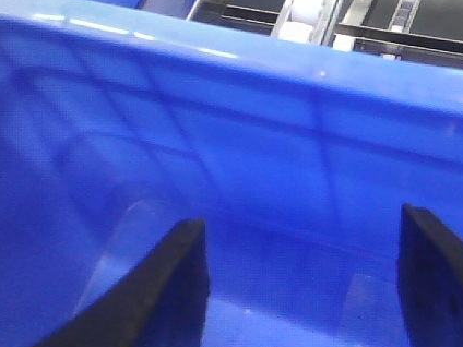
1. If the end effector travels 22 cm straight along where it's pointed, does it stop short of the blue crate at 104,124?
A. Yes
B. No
B. No
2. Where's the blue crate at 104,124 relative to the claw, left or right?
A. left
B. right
A. left
